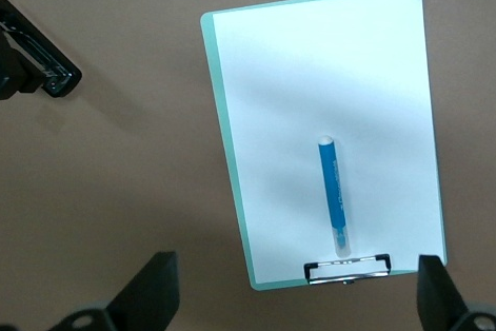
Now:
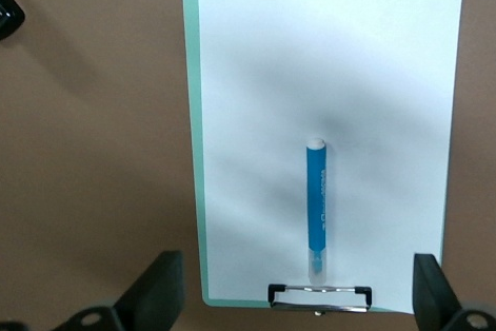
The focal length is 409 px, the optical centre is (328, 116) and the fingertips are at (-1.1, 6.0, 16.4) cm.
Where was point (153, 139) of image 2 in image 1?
[194, 157]
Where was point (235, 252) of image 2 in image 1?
[272, 241]
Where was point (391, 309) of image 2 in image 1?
[408, 270]
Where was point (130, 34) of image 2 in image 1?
[165, 76]
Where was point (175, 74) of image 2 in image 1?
[205, 102]
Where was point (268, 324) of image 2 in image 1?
[308, 298]
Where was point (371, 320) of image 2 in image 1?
[392, 282]
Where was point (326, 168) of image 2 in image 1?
[336, 159]
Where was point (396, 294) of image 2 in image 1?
[410, 256]
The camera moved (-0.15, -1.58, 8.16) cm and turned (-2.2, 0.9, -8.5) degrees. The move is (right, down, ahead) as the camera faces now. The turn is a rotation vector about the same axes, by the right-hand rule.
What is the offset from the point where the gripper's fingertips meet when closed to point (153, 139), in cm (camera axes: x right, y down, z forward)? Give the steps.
In image 1: (194, 157)
Lens distortion: small
Without the rotation = (194, 157) rotated by (2.2, -0.9, 8.5) degrees = (184, 121)
Shift in x = 184 − 153 = 31 px
Pixels from centre = 184 − 328 = -144 px
Depth = (focal length × move right − pixels from centre × move ahead) / shift = (409 × (-0.15) − (-144) × 8.16) / 31 = (-61.35 − (-1175.04)) / 31 = 1113.69 / 31 = 35.9 cm
Right of the camera ≈ -15.5 cm
Down from the camera ≈ 2.0 cm
Offset = (right, down, depth) − fingertips = (-15.5, 2.0, 35.9) − (-1.1, 6.0, 16.4) = (-14.4, -4.0, 19.5) cm
Would closing now pinch that exact spot? no
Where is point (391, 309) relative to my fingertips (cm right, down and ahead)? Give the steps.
In image 1: (408, 270)
Lens distortion: small
Without the rotation = (408, 270) rotated by (2.2, -0.9, 8.5) degrees = (378, 261)
Shift in y = 261 − 309 = -48 px
Pixels from centre = 261 − 116 = 145 px
Depth = (focal length × move down − pixels from centre × move ahead) / shift = (409 × (-1.58) − 145 × 8.16) / (-48) = (-646.22 − 1183.2) / (-48) = -1829.42 / (-48) = 38.1 cm
Right of the camera = (x − centre x) × depth / focal length = (391 − 328) × 38.1 / 409 = 5.9 cm
Down from the camera = (y − centre y) × depth / focal length = (309 − 116) × 38.1 / 409 = 18.0 cm
Offset = (right, down, depth) − fingertips = (5.9, 18.0, 38.1) − (-1.1, 6.0, 16.4) = (7.0, 12.0, 21.7) cm
Would closing now pinch that exact spot? no
